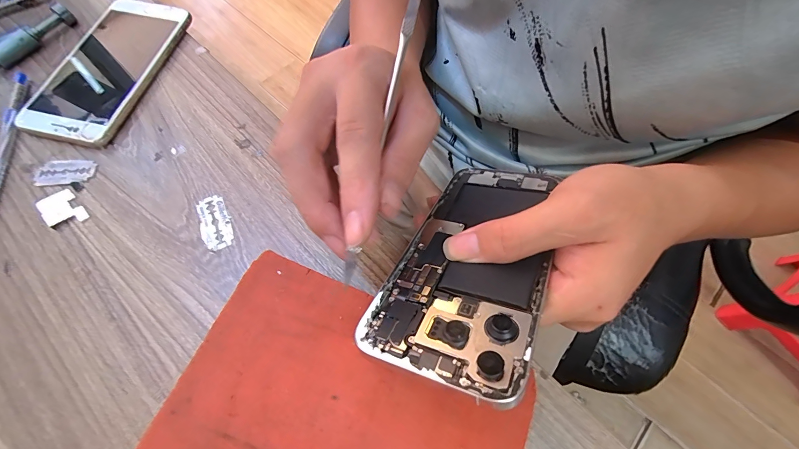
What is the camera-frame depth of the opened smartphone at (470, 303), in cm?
19.1
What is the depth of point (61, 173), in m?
0.252
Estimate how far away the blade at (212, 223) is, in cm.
23.9
